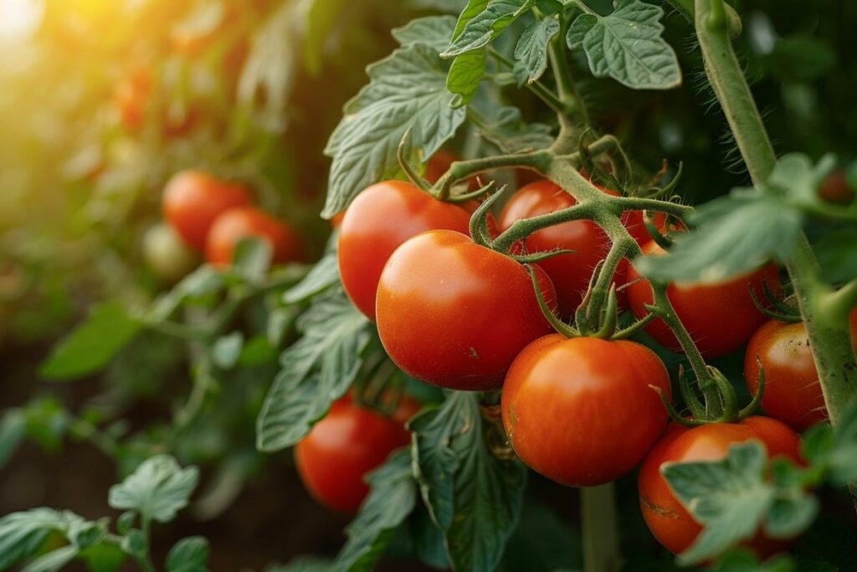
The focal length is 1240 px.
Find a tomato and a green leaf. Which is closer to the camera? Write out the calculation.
Tomato: pixel (458, 311), depth ≈ 48.2 cm
Green leaf: pixel (388, 121), depth ≈ 54.9 cm
Compare the depths: 48.2 < 54.9
Closer to the camera: tomato
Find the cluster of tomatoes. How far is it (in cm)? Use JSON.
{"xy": [212, 225], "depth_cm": 90.4}
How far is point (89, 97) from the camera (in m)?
1.212
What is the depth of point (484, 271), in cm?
48.5
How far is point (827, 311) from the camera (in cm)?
43.8
